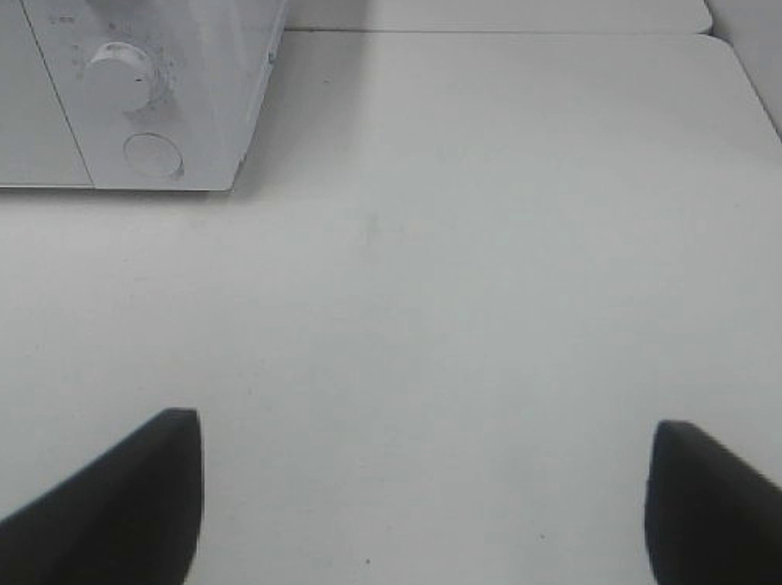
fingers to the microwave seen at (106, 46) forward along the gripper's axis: 36 cm
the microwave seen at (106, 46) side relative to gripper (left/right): left
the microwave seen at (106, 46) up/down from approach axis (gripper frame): up by 3 cm
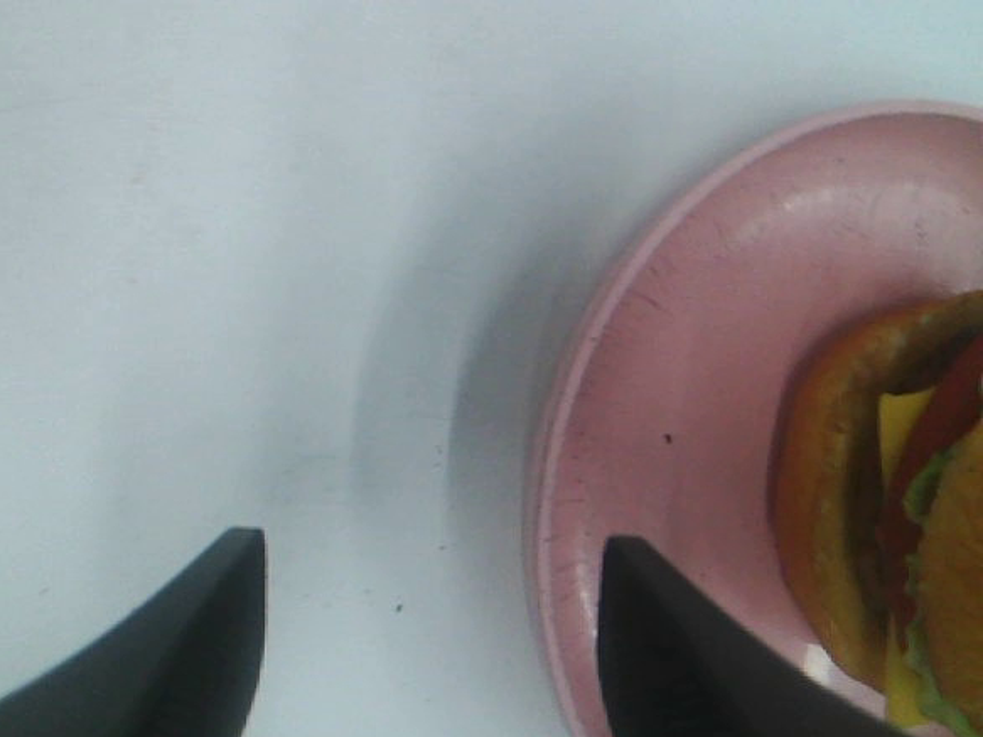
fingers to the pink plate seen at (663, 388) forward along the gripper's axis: 8 cm
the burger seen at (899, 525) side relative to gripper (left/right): right
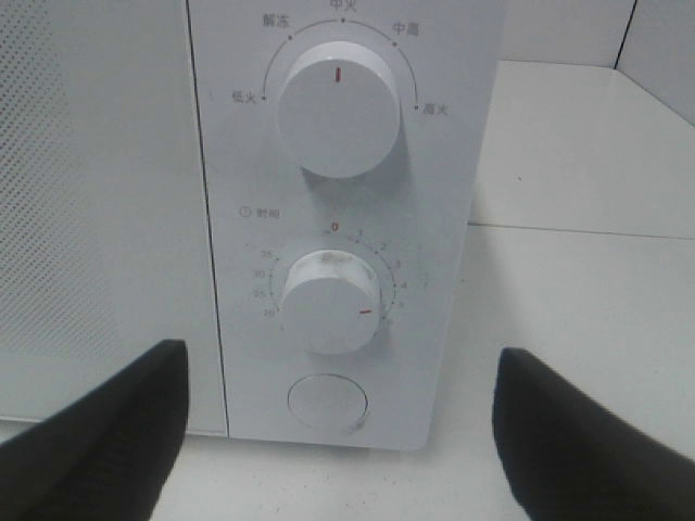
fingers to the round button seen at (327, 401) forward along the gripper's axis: 10 cm
